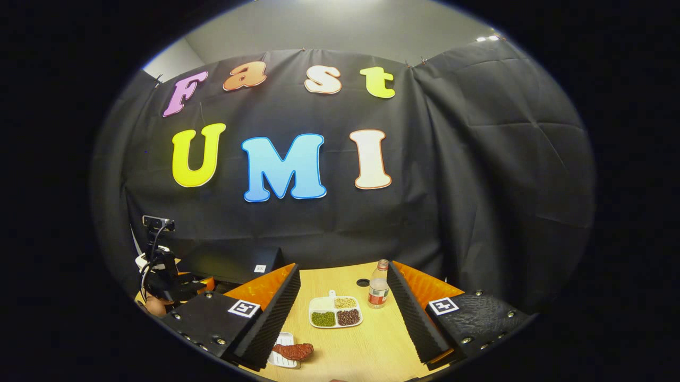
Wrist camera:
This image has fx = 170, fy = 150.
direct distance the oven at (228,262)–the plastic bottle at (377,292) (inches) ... 17.2
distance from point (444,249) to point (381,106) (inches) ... 36.5
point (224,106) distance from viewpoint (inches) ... 21.3
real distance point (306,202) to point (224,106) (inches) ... 25.4
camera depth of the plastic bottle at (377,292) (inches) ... 15.3
